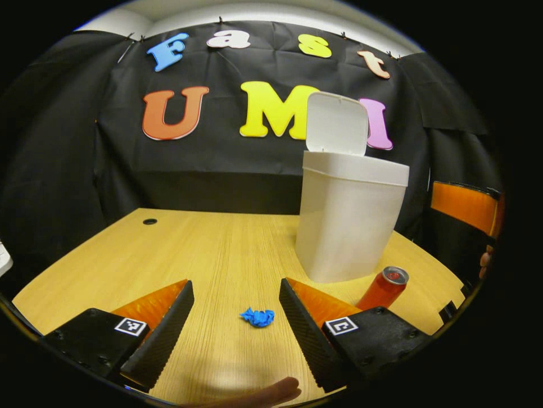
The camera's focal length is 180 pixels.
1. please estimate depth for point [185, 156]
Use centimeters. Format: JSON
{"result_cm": 61.4}
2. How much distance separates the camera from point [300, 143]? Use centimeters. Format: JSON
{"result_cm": 68.9}
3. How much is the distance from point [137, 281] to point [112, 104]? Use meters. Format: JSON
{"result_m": 0.812}
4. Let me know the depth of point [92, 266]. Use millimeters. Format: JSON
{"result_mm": 224}
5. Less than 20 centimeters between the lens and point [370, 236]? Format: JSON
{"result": false}
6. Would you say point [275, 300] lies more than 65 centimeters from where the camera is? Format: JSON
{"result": false}
